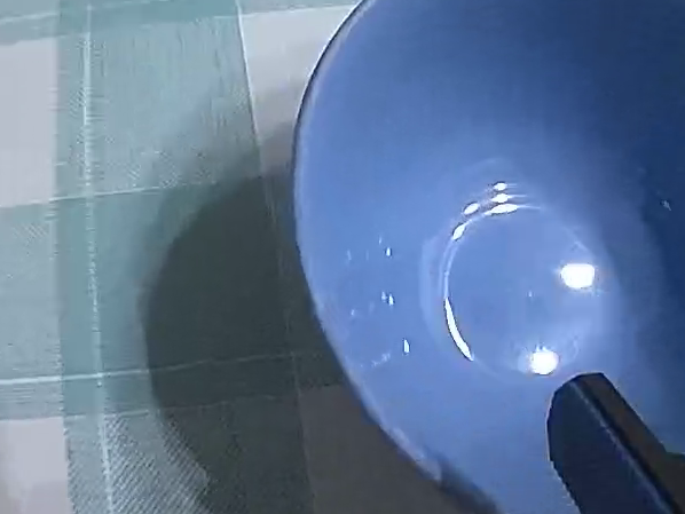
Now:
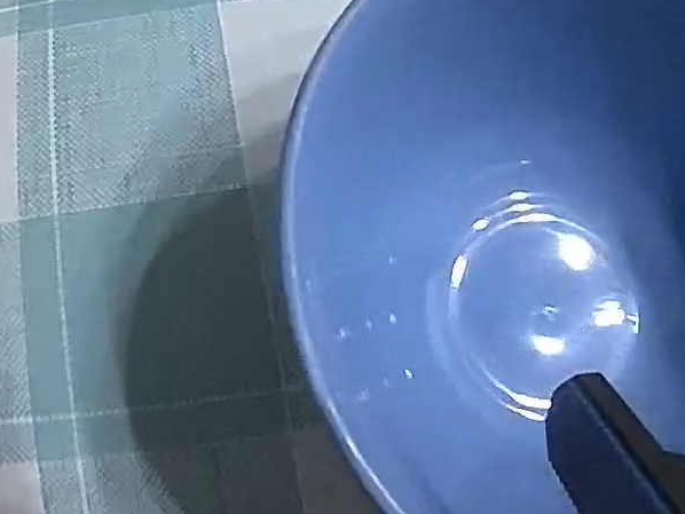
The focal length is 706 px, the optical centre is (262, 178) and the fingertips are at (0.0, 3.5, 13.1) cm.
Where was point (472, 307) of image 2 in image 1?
[462, 289]
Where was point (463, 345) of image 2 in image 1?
[454, 322]
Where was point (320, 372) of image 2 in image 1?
[330, 344]
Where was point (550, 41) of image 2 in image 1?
[536, 56]
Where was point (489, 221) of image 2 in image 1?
[478, 207]
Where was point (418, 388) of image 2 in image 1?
[415, 360]
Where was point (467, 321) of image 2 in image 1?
[458, 301]
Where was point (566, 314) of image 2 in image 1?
[547, 296]
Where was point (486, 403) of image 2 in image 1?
[475, 373]
